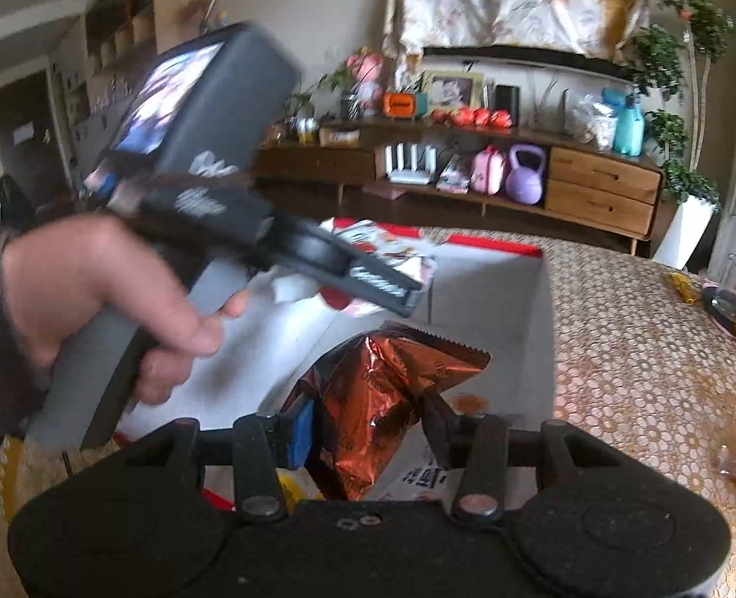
What's the camera depth reading for the spot at 376,32?
A) 5.3ft
B) 8.1ft
A)
how far away is the spot at 317,17 from the camera in this shot
A) 2.7ft
B) 5.5ft
B)
How far from the camera would you say the spot at 402,0 is?
A) 4.4ft
B) 1.3ft
C) 8.1ft
D) 2.4ft
A)
How much further away from here is the spot at 282,154 than the spot at 641,451?
A) 5.7ft
B) 3.8ft
C) 13.0ft
D) 8.6ft
A)
Could you estimate how far the spot at 516,140 is from the camera?
A) 4.7ft
B) 2.8ft
C) 1.7ft
A)
Report the depth value at the spot at 509,80.
A) 10.6ft
B) 23.1ft
C) 4.9ft
C)
